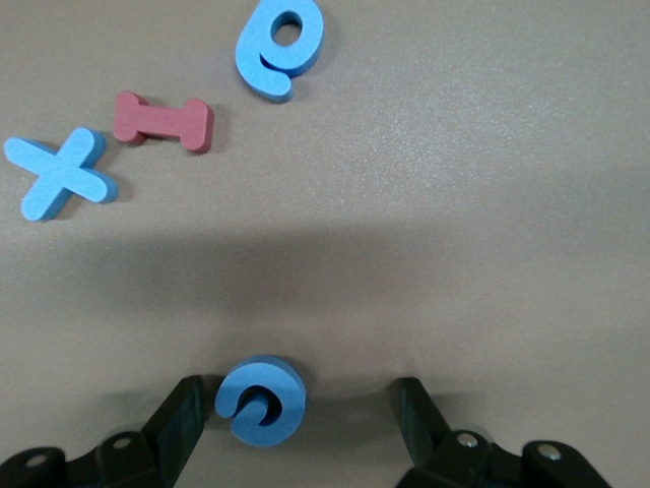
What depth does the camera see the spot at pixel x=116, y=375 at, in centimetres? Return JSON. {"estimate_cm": 14.9}
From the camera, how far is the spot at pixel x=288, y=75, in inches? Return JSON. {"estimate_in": 5.3}
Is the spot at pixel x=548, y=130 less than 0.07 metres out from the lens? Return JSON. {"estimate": false}
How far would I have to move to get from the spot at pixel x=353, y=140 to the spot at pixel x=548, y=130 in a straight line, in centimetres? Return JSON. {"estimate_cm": 6.7}
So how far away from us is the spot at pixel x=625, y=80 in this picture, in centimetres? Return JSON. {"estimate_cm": 13.2}
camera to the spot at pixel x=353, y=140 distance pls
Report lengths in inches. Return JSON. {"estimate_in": 5.4}
